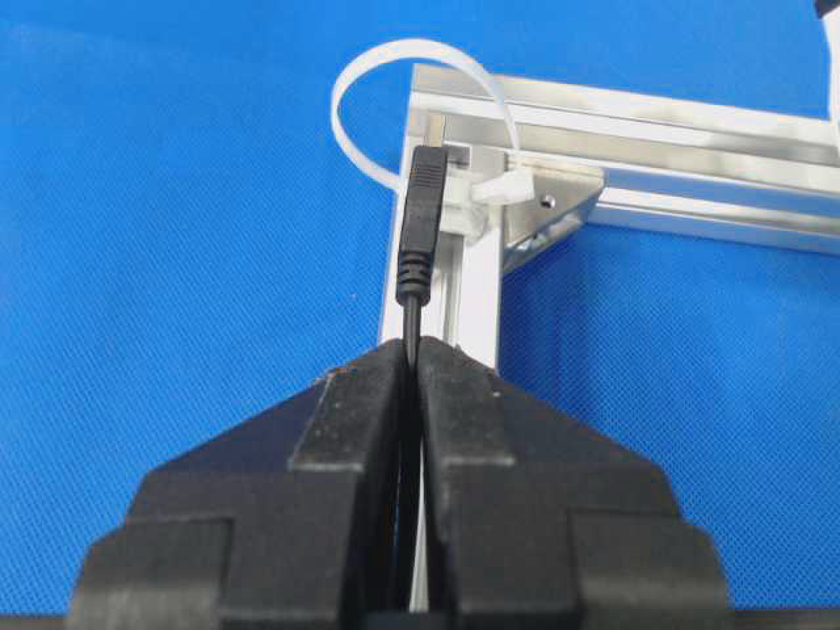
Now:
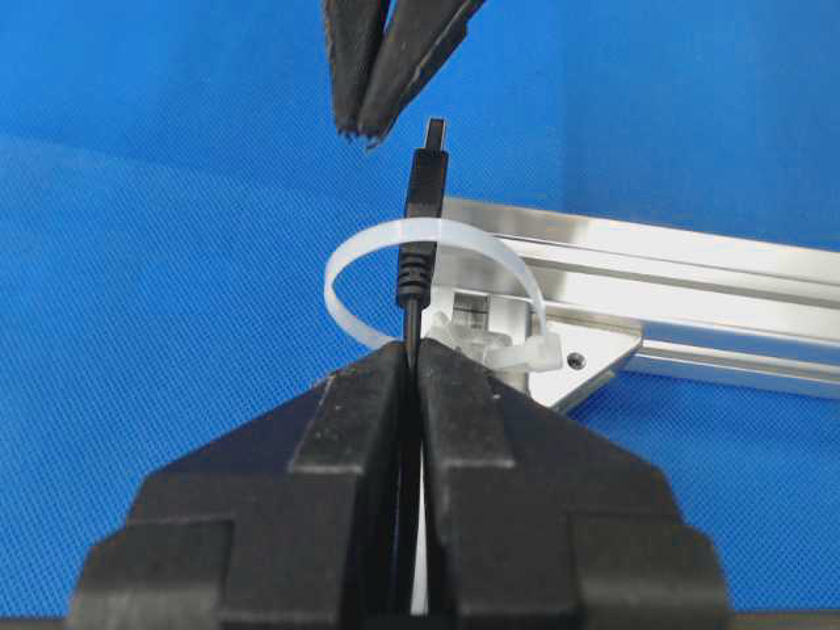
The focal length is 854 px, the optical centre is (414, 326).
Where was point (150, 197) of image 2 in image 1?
[169, 78]
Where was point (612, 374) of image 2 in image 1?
[578, 222]
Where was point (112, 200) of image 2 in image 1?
[135, 79]
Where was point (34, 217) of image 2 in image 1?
[66, 93]
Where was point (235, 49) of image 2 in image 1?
out of view
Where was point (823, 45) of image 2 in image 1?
out of view
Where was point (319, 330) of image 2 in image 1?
[321, 189]
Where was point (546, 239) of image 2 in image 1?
[521, 99]
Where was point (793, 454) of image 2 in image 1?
[737, 294]
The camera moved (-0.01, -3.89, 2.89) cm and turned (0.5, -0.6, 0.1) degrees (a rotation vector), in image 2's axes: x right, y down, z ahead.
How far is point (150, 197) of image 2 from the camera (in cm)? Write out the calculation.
Match in image 1: (169, 78)
Lens distortion: small
Corrected for the turn = (169, 78) rotated by (-0.5, 0.6, -0.1) degrees = (179, 87)
Shift in y = 87 - 197 = -110 px
Pixels from centre = 87 - 326 = -239 px
Depth = (focal length * move down - pixels from centre * move ahead) / shift = (854 * (-3.89) - (-239) * 2.89) / (-110) = (-3322.06 - (-690.71)) / (-110) = -2631.35 / (-110) = 23.9 cm
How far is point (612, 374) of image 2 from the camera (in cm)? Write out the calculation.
Match in image 1: (578, 222)
Lens distortion: small
Corrected for the turn = (578, 222) rotated by (-0.5, 0.6, -0.1) degrees = (587, 229)
Shift in y = 229 - 374 = -145 px
Pixels from centre = 229 - 326 = -97 px
Depth = (focal length * move down - pixels from centre * move ahead) / shift = (854 * (-3.89) - (-97) * 2.89) / (-145) = (-3322.06 - (-280.33)) / (-145) = -3041.73 / (-145) = 21.0 cm
